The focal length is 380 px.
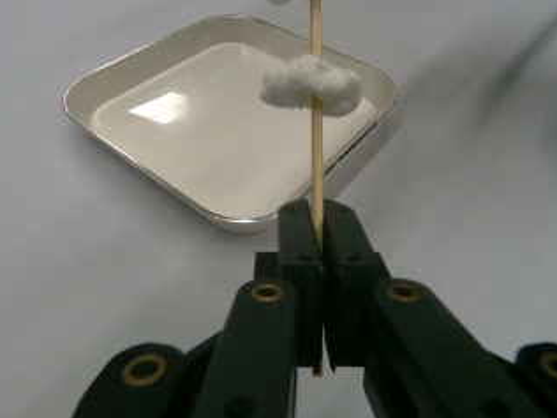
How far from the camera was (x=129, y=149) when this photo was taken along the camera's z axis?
20.6 cm

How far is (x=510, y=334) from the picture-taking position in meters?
0.154

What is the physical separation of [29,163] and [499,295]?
0.777 ft

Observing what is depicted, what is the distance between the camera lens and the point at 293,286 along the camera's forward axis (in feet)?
0.232

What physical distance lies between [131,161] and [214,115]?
68mm

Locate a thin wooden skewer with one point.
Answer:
[314,164]

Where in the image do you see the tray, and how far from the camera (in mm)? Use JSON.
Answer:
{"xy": [191, 131], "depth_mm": 217}

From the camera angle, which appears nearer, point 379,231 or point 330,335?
point 330,335

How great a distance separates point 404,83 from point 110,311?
9.10 inches

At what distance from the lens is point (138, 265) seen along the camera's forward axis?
16.4 cm

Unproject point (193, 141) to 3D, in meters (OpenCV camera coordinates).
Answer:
(-0.048, -0.037, 0.212)

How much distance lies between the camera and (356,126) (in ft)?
0.754

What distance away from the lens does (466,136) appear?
0.233 metres

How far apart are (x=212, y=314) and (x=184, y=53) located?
0.619 ft

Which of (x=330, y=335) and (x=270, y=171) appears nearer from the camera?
(x=330, y=335)

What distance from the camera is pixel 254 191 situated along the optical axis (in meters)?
0.192

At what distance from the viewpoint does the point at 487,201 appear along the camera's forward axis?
20.0 cm

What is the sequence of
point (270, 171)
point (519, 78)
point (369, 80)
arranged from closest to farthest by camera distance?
point (270, 171) → point (369, 80) → point (519, 78)

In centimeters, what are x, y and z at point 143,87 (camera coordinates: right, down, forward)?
(-8.6, -7.7, 24.1)
